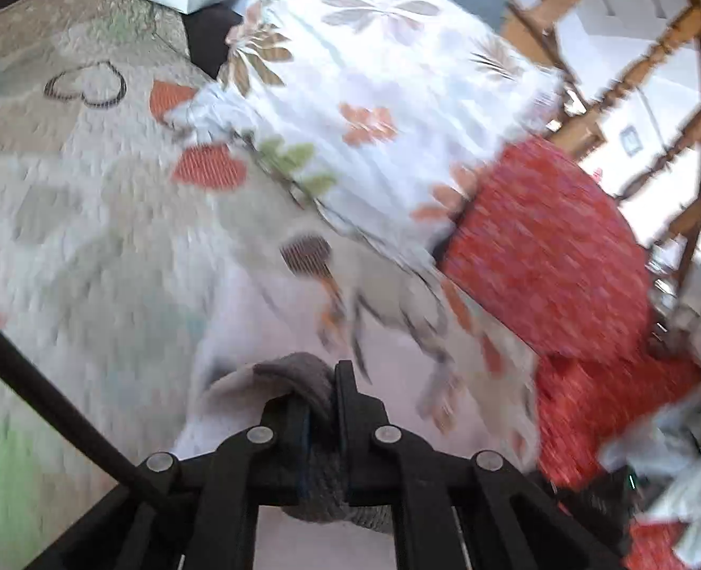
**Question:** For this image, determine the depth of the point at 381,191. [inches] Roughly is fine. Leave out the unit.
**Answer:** 16

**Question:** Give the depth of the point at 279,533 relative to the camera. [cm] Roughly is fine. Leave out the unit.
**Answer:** 19

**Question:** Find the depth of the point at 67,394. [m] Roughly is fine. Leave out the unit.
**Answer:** 0.14

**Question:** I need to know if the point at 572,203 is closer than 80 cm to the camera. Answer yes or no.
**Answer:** Yes.

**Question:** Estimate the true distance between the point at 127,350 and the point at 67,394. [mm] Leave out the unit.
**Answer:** 59

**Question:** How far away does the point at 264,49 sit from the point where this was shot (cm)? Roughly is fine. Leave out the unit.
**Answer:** 33

